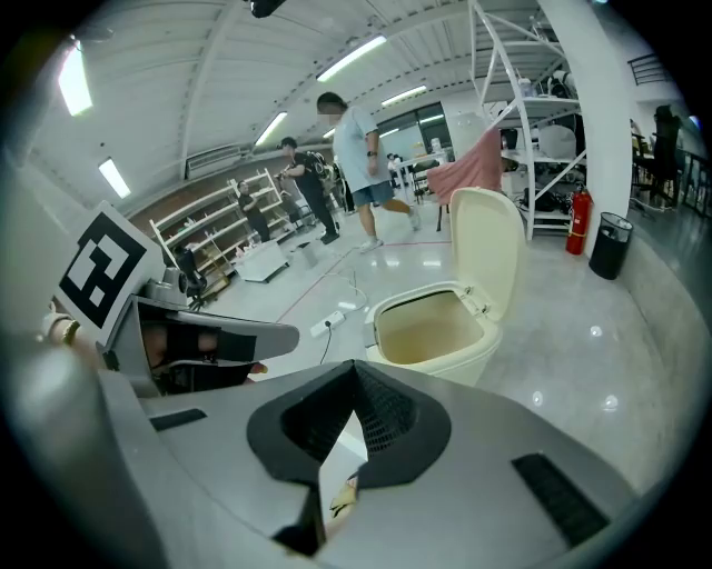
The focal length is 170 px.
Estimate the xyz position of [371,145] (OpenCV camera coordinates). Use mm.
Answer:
(114, -1050, 1088)

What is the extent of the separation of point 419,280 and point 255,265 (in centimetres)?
189.5

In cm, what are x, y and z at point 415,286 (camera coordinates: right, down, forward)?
(36.8, 3.4, 101.0)

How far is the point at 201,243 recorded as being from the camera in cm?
268.3

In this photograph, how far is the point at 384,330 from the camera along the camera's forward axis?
1.442ft

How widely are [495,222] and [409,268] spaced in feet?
3.279

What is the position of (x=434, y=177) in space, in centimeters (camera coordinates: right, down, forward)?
(68.7, -91.2, 126.4)

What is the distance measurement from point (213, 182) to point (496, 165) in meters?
5.090

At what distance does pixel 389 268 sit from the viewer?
50.53 inches

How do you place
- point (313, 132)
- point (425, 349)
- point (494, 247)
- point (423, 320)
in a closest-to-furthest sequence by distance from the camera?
point (494, 247)
point (423, 320)
point (425, 349)
point (313, 132)

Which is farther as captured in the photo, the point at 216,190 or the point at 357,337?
the point at 216,190

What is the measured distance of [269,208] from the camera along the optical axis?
12.475 ft

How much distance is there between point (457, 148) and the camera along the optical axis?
142.32 inches

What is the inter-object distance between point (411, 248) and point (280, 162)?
479.9 centimetres

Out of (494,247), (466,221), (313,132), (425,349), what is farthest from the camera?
(313,132)

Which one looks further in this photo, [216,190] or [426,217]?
[216,190]

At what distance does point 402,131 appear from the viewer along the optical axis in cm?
439.3

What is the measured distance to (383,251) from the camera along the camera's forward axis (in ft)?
5.145

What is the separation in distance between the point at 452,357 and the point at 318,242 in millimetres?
2656

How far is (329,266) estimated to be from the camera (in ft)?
5.674

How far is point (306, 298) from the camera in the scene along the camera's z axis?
1358mm

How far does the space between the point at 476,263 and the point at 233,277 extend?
4136 millimetres

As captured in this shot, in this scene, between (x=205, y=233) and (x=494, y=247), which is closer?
(x=494, y=247)
